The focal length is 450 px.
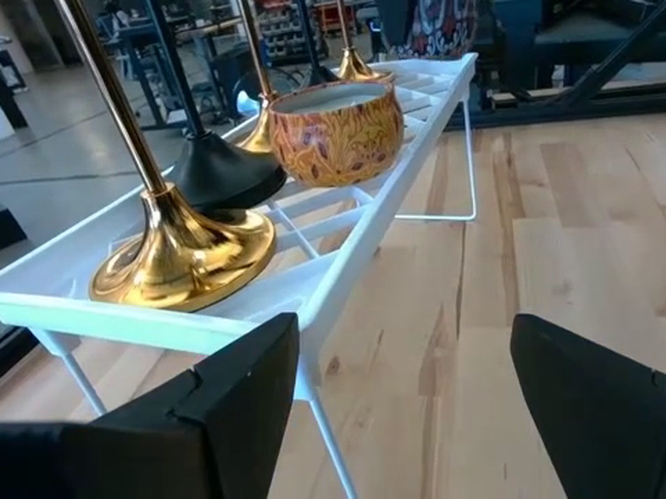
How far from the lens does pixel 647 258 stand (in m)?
0.337

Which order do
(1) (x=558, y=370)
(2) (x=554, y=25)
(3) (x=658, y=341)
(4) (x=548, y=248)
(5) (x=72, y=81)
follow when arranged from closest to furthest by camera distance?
(1) (x=558, y=370) → (3) (x=658, y=341) → (4) (x=548, y=248) → (2) (x=554, y=25) → (5) (x=72, y=81)

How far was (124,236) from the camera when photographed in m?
0.212

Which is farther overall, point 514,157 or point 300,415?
point 514,157

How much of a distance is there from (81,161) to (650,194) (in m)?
3.883

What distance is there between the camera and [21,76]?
182.63 inches

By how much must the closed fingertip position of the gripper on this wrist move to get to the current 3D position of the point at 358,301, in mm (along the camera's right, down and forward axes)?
(3, 22, 259)

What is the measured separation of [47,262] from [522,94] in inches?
26.19

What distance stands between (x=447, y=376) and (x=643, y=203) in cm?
28.1

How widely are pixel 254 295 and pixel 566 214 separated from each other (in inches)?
14.54

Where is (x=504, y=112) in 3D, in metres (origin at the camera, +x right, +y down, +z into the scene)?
(0.252, -0.201, 0.643)

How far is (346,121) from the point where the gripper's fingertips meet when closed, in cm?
10.3

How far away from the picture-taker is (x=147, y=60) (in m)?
3.545

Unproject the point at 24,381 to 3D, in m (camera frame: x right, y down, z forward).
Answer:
(-0.242, 0.104, 0.367)

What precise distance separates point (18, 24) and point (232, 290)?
5813 millimetres

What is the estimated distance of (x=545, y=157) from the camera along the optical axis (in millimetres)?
533

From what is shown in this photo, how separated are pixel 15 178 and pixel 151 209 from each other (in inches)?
160.48

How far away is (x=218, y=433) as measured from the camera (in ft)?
0.210

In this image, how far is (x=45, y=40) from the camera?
477.1 centimetres

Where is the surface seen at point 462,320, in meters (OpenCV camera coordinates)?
(0.095, 0.052, 0.323)

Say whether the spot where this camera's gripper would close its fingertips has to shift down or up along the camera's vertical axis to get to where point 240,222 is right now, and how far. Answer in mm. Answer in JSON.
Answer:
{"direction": "up", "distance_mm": 31}

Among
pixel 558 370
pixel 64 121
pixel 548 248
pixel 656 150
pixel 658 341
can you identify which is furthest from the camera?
pixel 64 121

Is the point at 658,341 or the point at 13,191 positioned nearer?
the point at 658,341

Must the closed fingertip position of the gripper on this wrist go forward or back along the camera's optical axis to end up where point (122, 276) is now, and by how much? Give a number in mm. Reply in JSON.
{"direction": "forward", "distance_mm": 44}

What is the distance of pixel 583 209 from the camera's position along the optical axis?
1.363 ft

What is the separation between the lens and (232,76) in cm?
347.1
